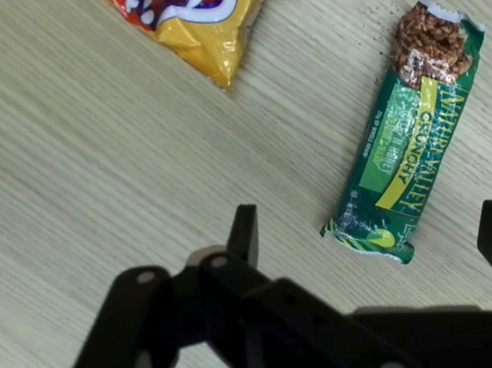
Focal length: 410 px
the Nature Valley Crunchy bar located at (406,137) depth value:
0.20 meters
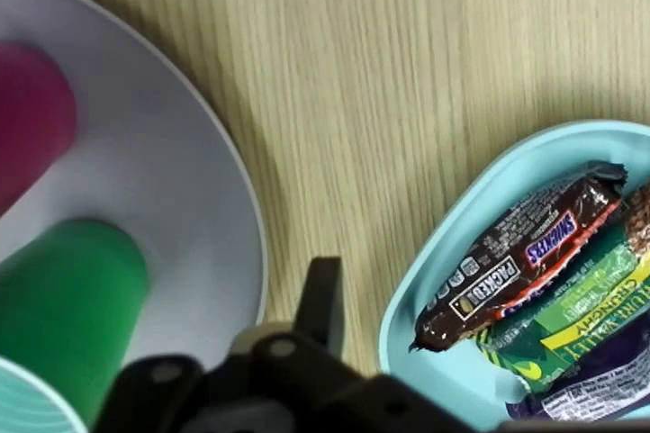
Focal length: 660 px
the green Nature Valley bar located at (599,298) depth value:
0.30 meters
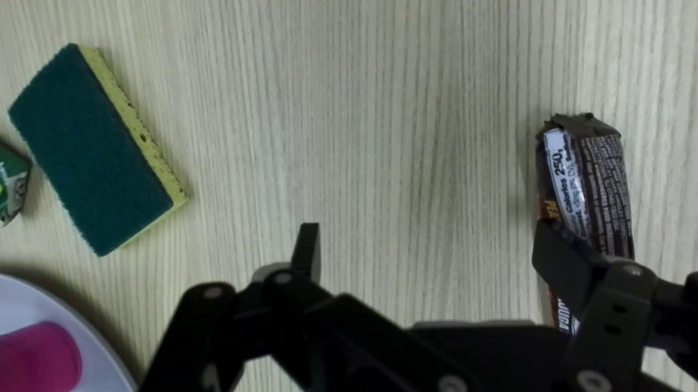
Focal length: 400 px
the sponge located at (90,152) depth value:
0.23 meters
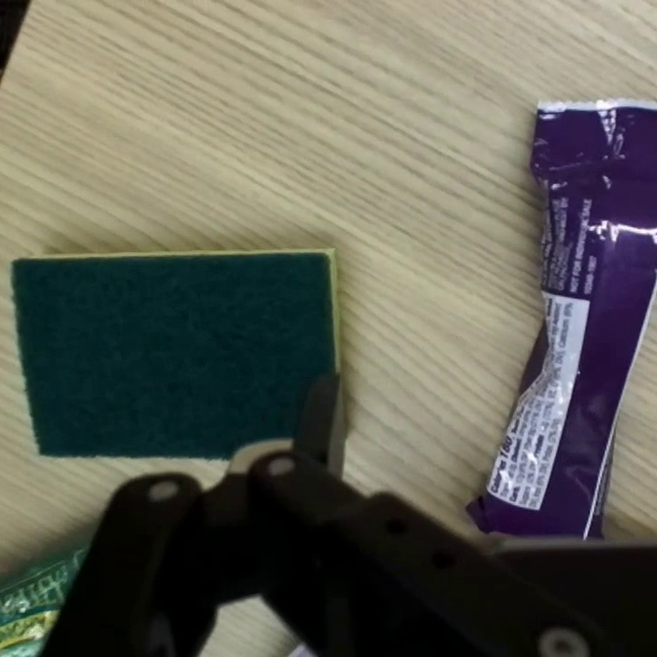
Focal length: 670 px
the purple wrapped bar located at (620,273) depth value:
0.19 meters
